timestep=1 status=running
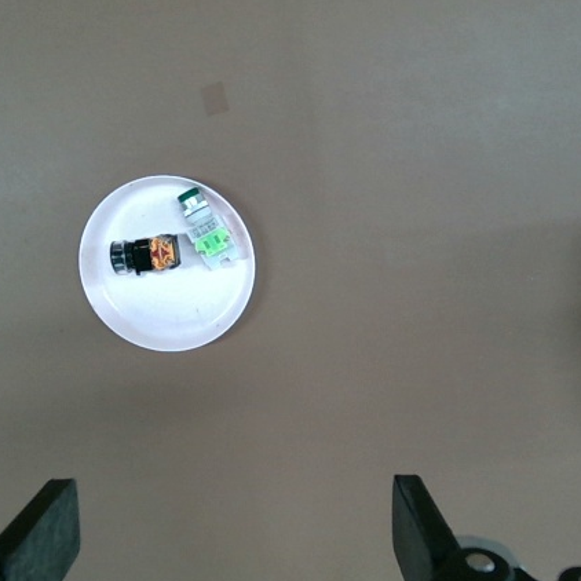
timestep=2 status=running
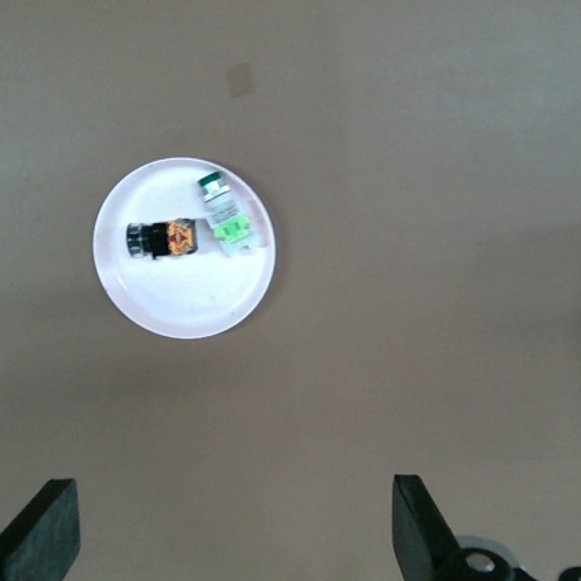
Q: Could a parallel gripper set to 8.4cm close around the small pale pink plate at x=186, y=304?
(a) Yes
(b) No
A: b
